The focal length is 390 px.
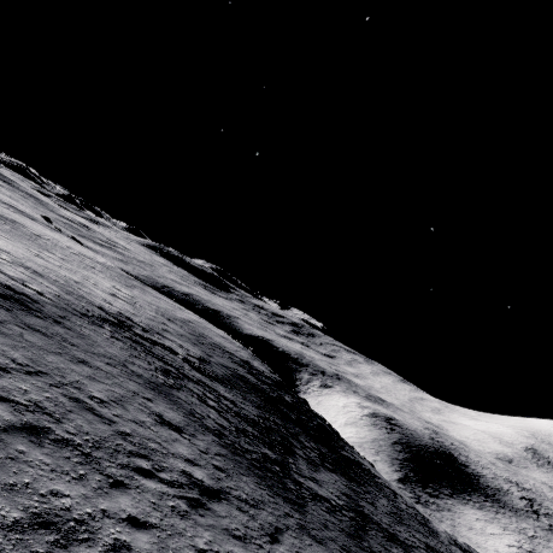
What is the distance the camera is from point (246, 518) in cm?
1030

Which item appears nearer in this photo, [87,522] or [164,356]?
[87,522]

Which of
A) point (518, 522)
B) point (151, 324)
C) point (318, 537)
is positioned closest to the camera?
point (318, 537)

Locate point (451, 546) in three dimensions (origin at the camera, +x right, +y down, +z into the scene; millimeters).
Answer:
(12570, 19728, 27183)

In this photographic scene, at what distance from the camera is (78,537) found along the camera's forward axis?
224 inches

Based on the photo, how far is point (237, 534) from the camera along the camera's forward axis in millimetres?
9232

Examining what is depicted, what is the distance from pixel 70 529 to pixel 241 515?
5.80m

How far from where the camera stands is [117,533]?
6384 millimetres

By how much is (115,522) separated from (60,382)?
194 inches

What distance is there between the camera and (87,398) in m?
10.2

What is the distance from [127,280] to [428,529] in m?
32.6

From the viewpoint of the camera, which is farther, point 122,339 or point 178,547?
point 122,339

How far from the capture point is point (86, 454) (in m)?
7.87

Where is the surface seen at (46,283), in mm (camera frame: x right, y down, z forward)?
(-11388, 446, 18048)

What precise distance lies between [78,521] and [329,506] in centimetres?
1347

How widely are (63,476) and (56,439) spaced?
1.14 metres

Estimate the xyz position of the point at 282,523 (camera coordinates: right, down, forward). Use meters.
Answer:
(0.18, 8.07, 11.73)

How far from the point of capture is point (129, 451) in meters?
9.22

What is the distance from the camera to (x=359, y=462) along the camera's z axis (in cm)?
3038

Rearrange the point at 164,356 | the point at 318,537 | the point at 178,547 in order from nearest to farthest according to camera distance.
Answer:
the point at 178,547
the point at 318,537
the point at 164,356

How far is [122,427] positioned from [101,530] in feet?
13.5

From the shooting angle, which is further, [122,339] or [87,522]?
[122,339]

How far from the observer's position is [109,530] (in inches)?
248
